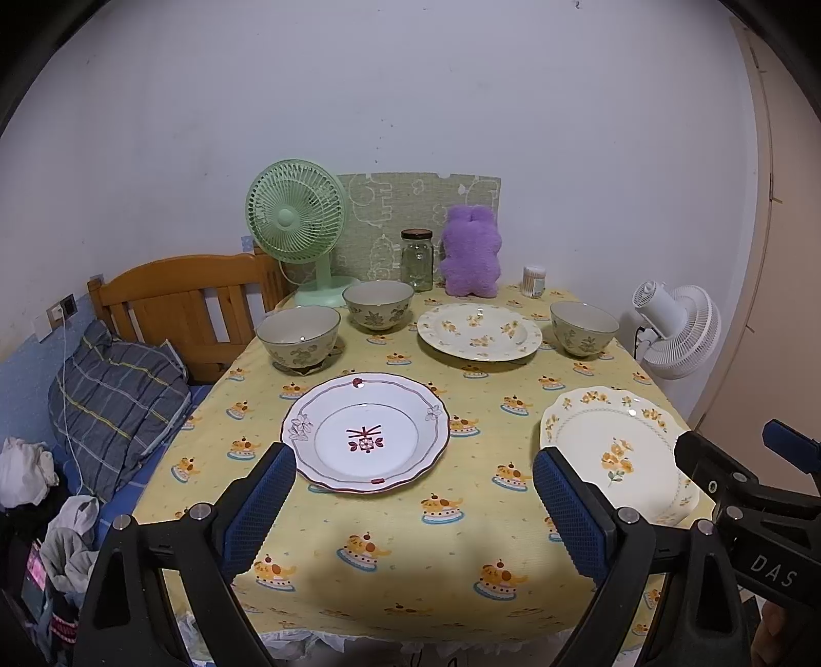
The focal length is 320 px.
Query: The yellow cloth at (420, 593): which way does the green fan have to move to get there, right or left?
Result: right
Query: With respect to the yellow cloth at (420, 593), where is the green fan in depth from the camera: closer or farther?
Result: farther
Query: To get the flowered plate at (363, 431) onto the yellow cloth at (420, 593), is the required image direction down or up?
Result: down
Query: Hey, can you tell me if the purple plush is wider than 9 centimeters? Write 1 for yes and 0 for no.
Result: 1
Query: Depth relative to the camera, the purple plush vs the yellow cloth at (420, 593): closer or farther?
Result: farther
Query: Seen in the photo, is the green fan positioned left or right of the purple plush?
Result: left
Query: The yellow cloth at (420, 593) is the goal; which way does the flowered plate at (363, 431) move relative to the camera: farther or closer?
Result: closer
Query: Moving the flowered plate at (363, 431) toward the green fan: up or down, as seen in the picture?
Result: up
